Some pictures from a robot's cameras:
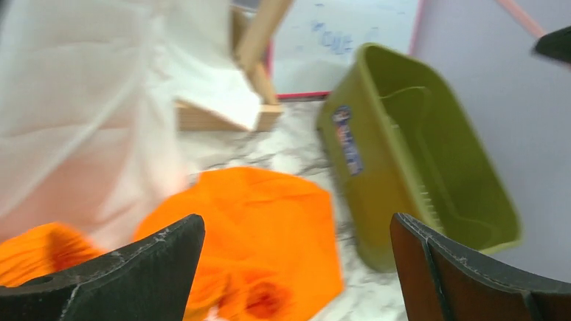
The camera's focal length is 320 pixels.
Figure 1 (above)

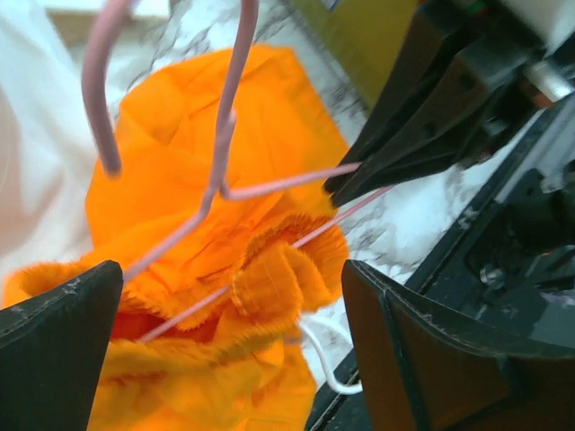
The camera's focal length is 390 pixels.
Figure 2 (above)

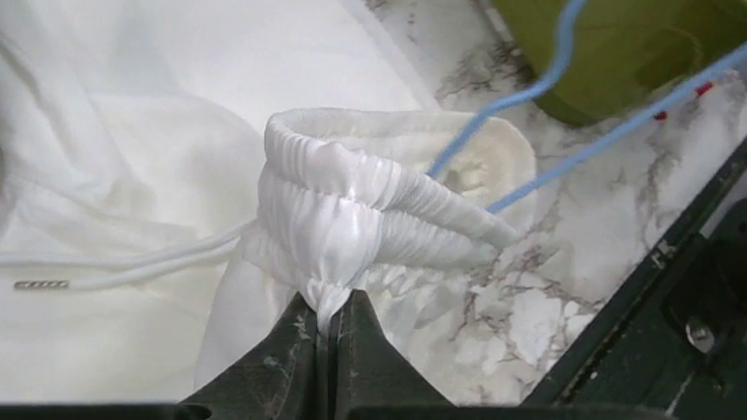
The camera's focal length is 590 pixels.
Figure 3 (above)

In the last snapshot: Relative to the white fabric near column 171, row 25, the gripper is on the right.
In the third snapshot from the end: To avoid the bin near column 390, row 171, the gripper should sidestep left.
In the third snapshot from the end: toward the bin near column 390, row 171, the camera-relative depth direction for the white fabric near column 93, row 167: farther
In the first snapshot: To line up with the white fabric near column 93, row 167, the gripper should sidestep left.
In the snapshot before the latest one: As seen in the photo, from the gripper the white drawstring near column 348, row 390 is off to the right.
